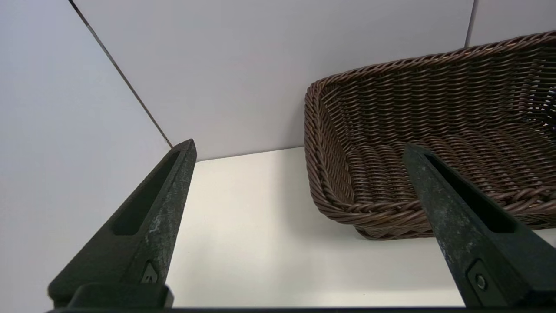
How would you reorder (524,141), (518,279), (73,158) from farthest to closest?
(524,141) > (73,158) > (518,279)

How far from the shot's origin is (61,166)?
273mm

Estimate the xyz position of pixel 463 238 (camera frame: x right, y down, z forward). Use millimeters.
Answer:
(54, 24, 80)

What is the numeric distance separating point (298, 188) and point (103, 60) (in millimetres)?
292

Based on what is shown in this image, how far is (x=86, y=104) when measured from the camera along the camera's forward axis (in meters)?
0.311

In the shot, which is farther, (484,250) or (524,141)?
(524,141)

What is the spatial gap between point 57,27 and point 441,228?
1.244 ft

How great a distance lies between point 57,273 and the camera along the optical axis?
0.253 meters

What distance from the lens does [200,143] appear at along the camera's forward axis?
442 millimetres

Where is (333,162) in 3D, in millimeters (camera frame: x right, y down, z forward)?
(62, 9, 296)

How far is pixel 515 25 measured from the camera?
0.949ft

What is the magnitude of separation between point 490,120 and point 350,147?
0.554 ft

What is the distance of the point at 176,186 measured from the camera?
95mm

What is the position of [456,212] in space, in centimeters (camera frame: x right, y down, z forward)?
(5.3, 1.7, 8.2)

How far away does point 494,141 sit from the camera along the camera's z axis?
0.324 metres

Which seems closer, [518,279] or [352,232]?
[518,279]

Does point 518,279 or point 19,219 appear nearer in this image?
point 518,279

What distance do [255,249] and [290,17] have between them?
260 mm

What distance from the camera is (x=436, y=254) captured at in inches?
10.36

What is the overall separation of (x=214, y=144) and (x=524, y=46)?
0.397 metres

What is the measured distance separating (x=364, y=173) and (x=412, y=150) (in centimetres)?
23.6

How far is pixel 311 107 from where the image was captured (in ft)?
0.993

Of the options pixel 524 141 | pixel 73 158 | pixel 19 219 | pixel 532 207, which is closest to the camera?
pixel 532 207
